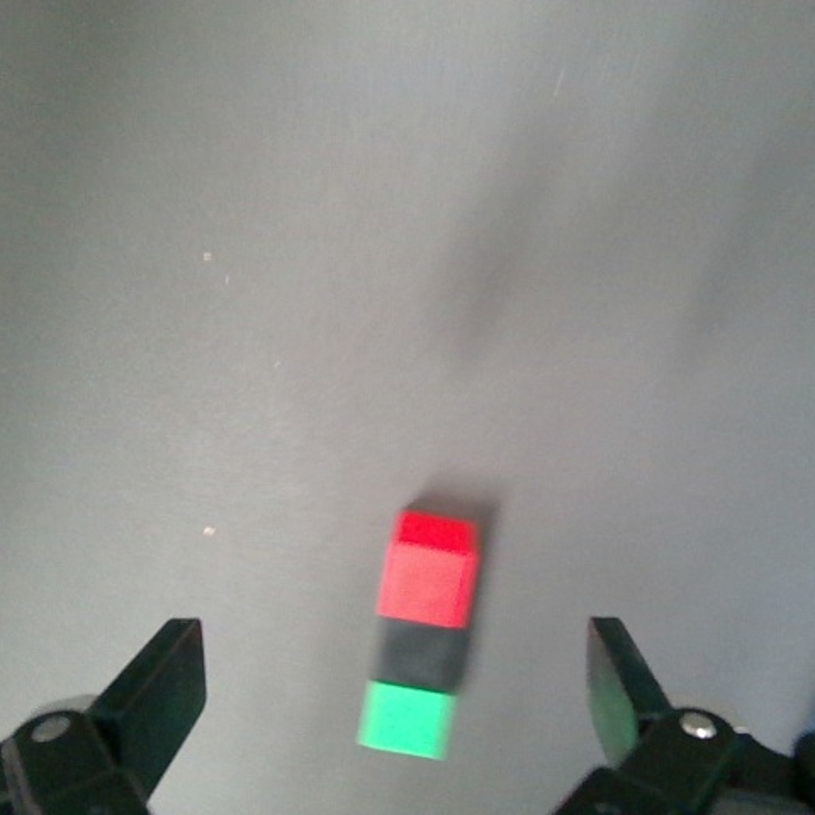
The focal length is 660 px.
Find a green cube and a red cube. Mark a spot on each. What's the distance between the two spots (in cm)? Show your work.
Green cube: at (404, 720), depth ≈ 30.3 cm
Red cube: at (430, 569), depth ≈ 28.4 cm
Offset in the image plane ≈ 7.6 cm
Depth offset = 30.3 − 28.4 = 1.9 cm
Total distance = √(offset in the image plane² + depth offset²) = √(7.6² + 1.9²) = 7.8 cm
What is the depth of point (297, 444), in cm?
30.4
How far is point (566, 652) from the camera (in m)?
0.321
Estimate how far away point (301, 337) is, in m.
0.293
